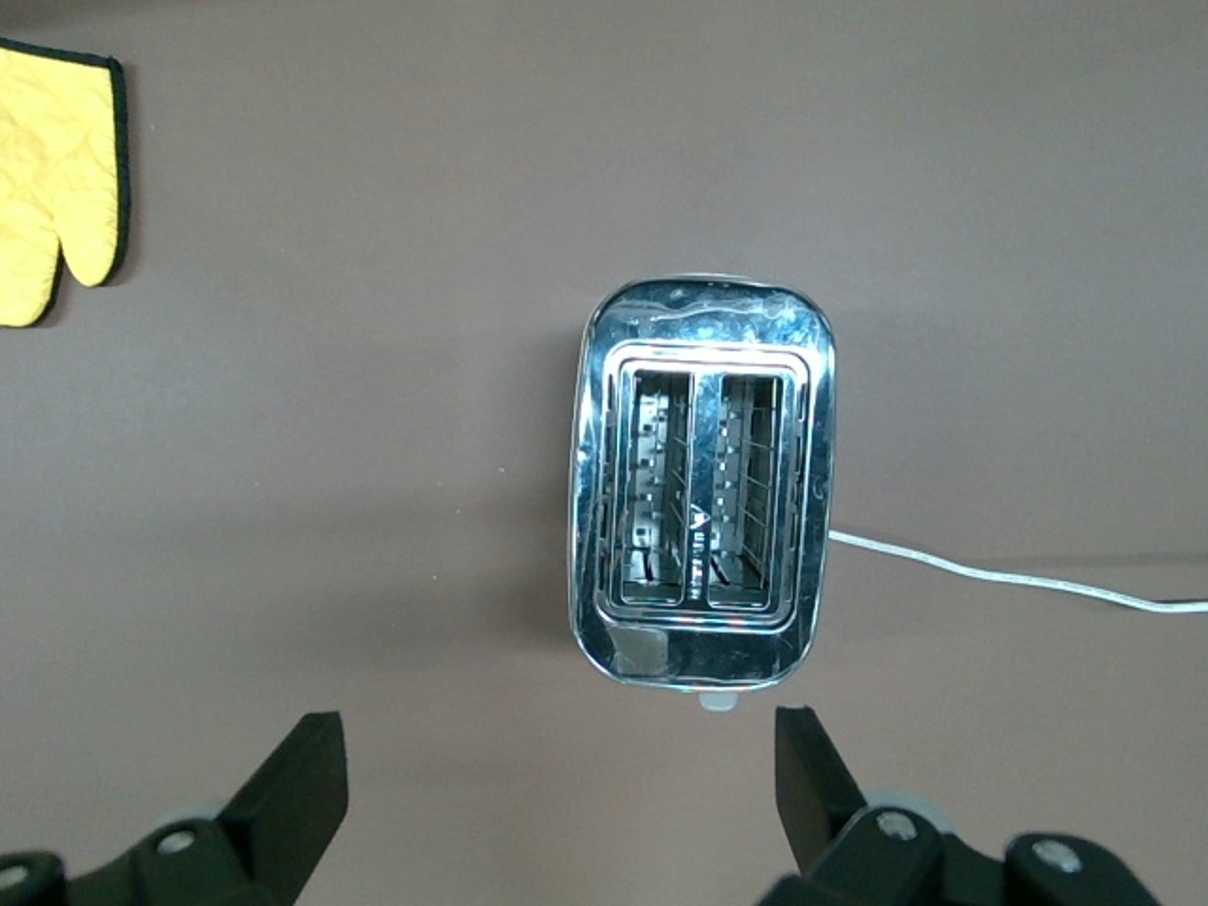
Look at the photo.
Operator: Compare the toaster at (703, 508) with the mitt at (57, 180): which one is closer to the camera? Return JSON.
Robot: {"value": "toaster"}
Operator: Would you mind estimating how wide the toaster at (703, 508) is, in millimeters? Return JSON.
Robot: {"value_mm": 151}
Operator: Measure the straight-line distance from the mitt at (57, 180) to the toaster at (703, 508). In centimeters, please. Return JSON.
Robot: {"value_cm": 58.1}
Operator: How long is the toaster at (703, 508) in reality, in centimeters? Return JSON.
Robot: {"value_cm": 24.3}
